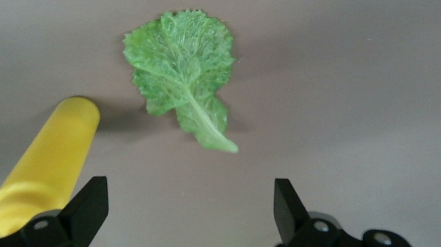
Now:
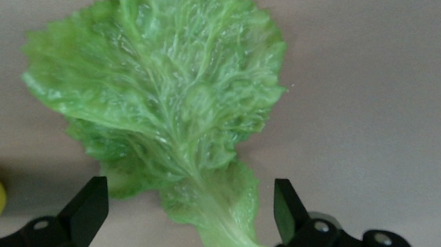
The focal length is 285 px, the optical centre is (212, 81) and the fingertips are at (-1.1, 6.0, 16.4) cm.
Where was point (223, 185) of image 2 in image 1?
[207, 108]
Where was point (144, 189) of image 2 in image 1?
[169, 108]
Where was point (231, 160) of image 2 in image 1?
[212, 97]
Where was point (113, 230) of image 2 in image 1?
[149, 141]
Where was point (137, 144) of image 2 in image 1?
[165, 87]
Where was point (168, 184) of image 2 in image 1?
[180, 105]
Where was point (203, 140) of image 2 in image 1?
[197, 85]
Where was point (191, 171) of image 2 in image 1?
[191, 98]
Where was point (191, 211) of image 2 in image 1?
[192, 122]
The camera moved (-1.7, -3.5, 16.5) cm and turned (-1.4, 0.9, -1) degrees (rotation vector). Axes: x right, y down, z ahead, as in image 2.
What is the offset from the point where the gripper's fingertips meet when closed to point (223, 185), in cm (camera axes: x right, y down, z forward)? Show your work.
Same point in image 1: (207, 108)
Lens distortion: small
Corrected for the turn = (207, 108) rotated by (1.4, -0.9, 1) degrees = (202, 101)
Shift in y = 101 - 185 = -84 px
Pixels from centre = 101 - 81 = 20 px
Depth = (focal length · move down - pixels from centre · move ahead) / shift = (285 · (-3.5) - 20 · 16.5) / (-84) = (-997.5 - 330) / (-84) = -1327.5 / (-84) = 15.8 cm
Right of the camera = (x - centre x) · depth / focal length = (223 - 212) · 15.8 / 285 = 0.6 cm
Down from the camera = (y - centre y) · depth / focal length = (185 - 81) · 15.8 / 285 = 5.8 cm
Offset = (right, down, depth) - fingertips = (0.6, 5.8, 15.8) - (-1.1, 6.0, 16.4) = (1.7, -0.2, -0.6) cm
If I closed now, would that point be between the fingertips? yes
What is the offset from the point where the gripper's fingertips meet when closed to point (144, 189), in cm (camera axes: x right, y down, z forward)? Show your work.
Same point in image 1: (169, 108)
Lens distortion: small
Corrected for the turn = (169, 108) rotated by (1.4, -0.9, 1) degrees = (164, 100)
Shift in y = 100 - 189 = -89 px
Pixels from centre = 100 - 81 = 19 px
Depth = (focal length · move down - pixels from centre · move ahead) / shift = (285 · (-3.5) - 19 · 16.5) / (-89) = (-997.5 - 313.5) / (-89) = -1311 / (-89) = 14.7 cm
Right of the camera = (x - centre x) · depth / focal length = (144 - 212) · 14.7 / 285 = -3.5 cm
Down from the camera = (y - centre y) · depth / focal length = (189 - 81) · 14.7 / 285 = 5.6 cm
Offset = (right, down, depth) - fingertips = (-3.5, 5.6, 14.7) - (-1.1, 6.0, 16.4) = (-2.4, -0.4, -1.7) cm
If I closed now, would that point be between the fingertips? maybe
